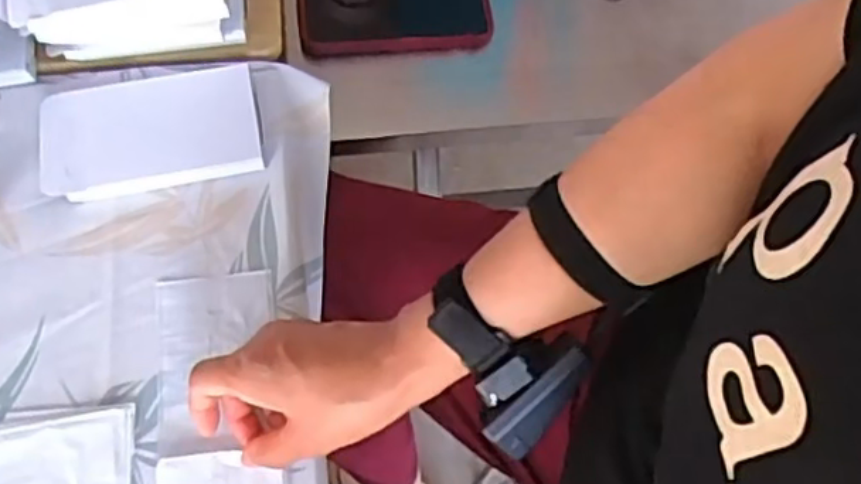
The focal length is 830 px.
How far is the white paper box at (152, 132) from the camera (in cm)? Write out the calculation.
Endpoints: (39, 152), (259, 116)
Actual span ≈ 16.7 cm
Span in pixels = √((259 − 39)² + (152 − 116)²) = 223 px
Distance from the camera = focal length × actual span ÷ span in pixels = 830 × 16.7 ÷ 223 = 62.2 cm
